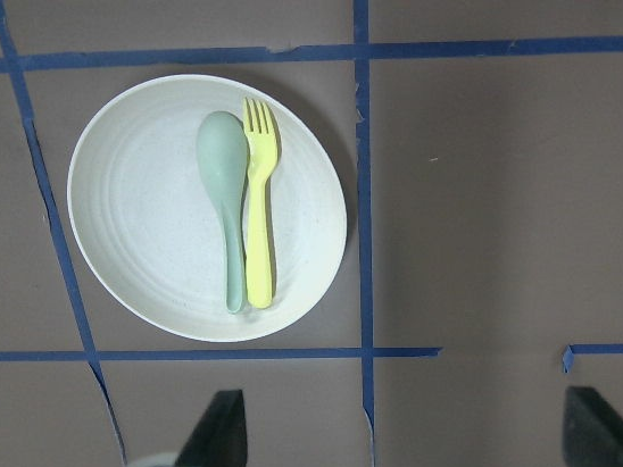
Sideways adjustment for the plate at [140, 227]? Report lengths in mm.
188 left
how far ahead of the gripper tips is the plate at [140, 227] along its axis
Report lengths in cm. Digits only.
25.0
